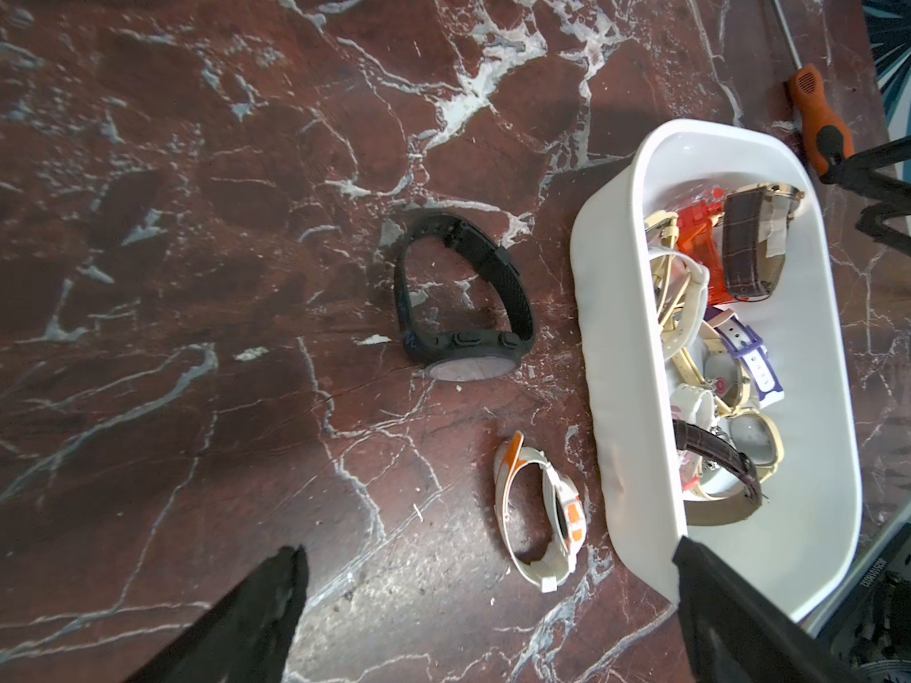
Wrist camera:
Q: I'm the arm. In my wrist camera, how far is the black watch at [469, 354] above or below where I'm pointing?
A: 1.4 centimetres up
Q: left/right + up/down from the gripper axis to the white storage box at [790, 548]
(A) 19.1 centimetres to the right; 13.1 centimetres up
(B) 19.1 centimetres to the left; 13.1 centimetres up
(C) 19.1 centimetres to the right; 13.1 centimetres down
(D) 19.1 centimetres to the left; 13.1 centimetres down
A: (C)
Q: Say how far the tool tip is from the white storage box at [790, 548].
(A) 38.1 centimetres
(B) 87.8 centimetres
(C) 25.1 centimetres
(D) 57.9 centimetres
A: (C)
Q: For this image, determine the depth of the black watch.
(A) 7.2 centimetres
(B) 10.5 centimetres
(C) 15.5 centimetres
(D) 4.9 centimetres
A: (C)
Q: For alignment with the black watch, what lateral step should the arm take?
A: 0.8 centimetres to the left
